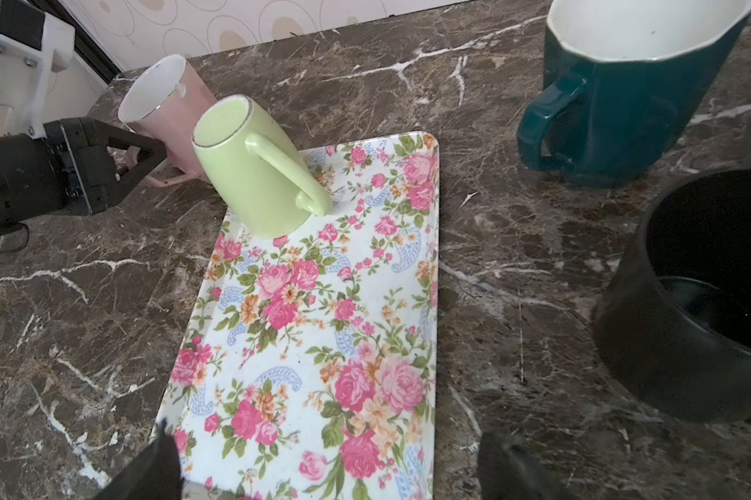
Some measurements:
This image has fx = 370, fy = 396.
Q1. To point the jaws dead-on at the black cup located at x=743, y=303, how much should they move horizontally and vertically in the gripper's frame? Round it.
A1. right by 22 cm; down by 3 cm

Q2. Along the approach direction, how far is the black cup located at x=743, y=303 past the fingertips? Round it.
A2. 10 cm

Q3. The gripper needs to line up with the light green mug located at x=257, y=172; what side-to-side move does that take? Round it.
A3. left by 6 cm

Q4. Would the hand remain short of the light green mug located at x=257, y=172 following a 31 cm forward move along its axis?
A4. no

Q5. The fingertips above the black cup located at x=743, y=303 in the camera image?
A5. no

